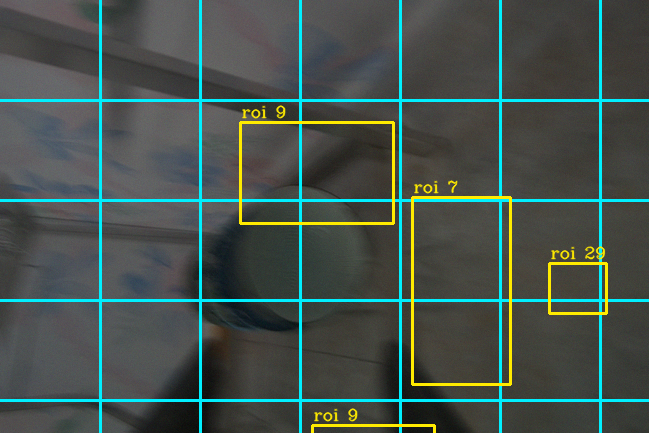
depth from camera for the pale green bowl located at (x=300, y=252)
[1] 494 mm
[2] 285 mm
[2] 285 mm
